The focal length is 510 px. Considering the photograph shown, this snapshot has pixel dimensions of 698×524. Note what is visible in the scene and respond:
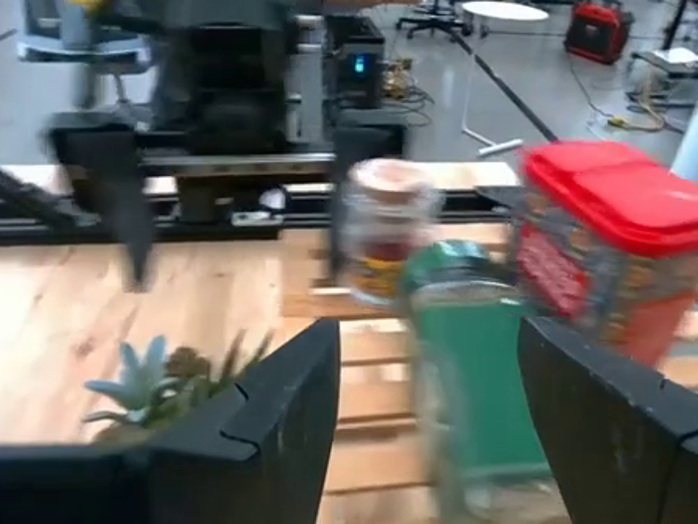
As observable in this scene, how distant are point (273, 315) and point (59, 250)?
0.809 feet

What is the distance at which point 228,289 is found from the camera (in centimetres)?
49.0

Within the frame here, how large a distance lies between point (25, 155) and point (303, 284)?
2.461 meters

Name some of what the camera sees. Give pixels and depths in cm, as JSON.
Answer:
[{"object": "green-capped jar", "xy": [469, 368], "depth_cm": 14.5}]

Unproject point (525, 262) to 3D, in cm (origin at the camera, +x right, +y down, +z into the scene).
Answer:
(6.7, 0.0, 18.6)

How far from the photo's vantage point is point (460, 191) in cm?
63.4

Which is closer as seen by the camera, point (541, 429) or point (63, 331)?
point (541, 429)

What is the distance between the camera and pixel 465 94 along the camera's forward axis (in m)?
3.080

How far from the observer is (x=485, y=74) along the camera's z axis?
137.15 inches

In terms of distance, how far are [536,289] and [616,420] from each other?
0.119 metres

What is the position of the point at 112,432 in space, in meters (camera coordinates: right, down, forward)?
(-0.125, 0.091, 0.277)

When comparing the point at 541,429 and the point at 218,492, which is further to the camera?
the point at 541,429

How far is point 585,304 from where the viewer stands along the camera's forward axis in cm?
15.8

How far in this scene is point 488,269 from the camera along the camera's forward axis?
18.4 cm

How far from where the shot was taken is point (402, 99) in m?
2.984

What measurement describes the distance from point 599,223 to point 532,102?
10.708ft

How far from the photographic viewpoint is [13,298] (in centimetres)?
47.4

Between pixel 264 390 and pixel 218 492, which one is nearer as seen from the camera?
pixel 218 492
